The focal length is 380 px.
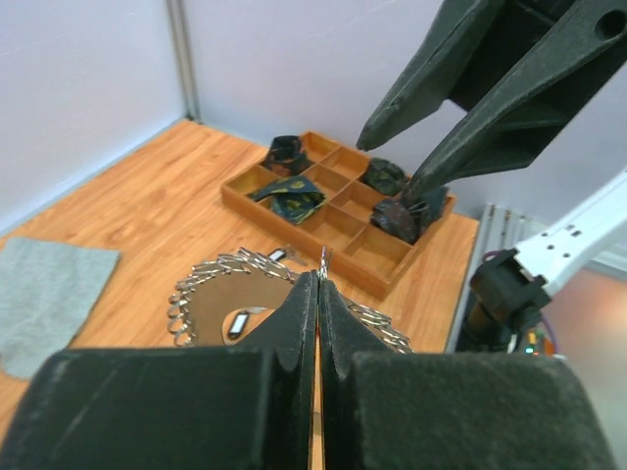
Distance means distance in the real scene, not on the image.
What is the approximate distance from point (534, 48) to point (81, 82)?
0.775 m

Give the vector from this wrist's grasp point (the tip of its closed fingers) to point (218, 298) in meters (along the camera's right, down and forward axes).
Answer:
(-0.045, 0.009, 0.024)

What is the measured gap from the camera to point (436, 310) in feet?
1.929

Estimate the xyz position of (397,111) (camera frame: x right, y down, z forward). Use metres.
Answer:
(0.029, -0.047, 0.142)

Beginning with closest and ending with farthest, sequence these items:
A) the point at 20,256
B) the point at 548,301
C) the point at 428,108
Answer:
the point at 428,108 → the point at 548,301 → the point at 20,256

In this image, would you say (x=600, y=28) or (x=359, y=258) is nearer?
(x=600, y=28)

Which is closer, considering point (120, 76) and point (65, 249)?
point (65, 249)

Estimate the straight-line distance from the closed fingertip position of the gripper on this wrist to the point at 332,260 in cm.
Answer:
45.6

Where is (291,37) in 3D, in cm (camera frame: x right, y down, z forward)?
(-5.4, -38.8, 73.4)

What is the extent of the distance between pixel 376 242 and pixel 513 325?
0.252 meters

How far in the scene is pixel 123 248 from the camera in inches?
24.56

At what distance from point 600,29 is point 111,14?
80.5 centimetres

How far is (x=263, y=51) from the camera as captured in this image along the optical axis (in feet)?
2.554

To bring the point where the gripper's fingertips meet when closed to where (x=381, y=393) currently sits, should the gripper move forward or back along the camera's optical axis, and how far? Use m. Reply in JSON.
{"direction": "back", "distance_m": 0.117}

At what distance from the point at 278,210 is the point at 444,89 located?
1.621 feet

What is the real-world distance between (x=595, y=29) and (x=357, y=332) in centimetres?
12.3

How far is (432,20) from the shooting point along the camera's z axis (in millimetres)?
614

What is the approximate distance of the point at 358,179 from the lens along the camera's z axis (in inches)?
28.71

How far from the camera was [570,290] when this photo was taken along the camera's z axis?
0.636 metres

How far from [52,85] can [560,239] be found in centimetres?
79.5

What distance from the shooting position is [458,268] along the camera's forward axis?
0.651 metres

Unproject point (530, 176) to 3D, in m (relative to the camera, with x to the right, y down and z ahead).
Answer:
(0.395, -0.116, 0.711)

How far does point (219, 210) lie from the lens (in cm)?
70.5

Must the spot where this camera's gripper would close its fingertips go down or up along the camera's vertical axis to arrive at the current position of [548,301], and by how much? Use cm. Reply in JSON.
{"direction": "down", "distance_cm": 5.5}

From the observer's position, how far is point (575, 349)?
1.829 feet

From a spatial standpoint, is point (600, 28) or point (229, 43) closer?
point (600, 28)

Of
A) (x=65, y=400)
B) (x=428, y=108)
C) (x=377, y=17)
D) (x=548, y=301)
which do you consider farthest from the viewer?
(x=377, y=17)
